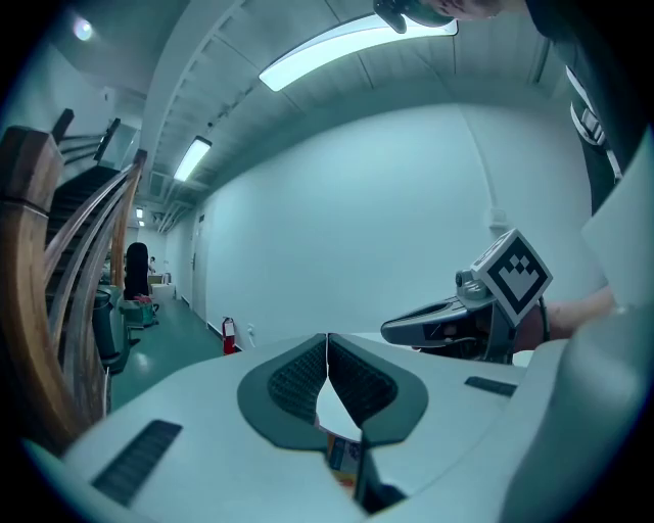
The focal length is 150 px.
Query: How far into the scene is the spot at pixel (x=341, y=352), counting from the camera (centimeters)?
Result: 9
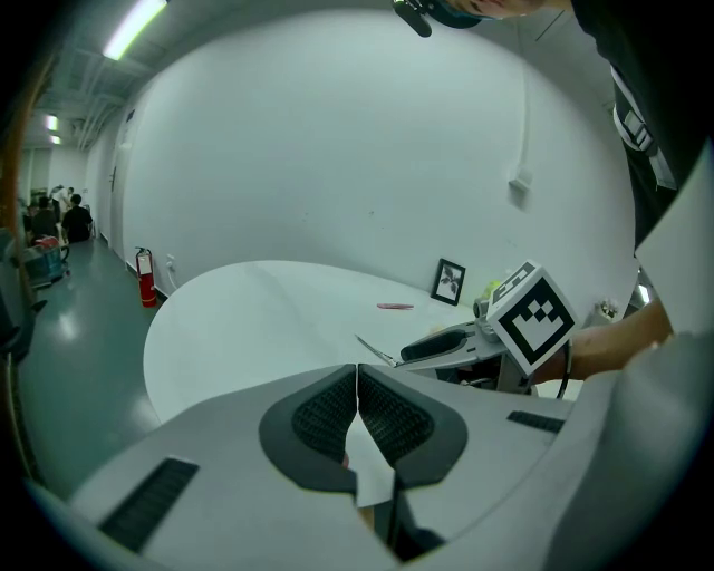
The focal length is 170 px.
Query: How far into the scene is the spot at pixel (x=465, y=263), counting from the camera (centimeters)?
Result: 61
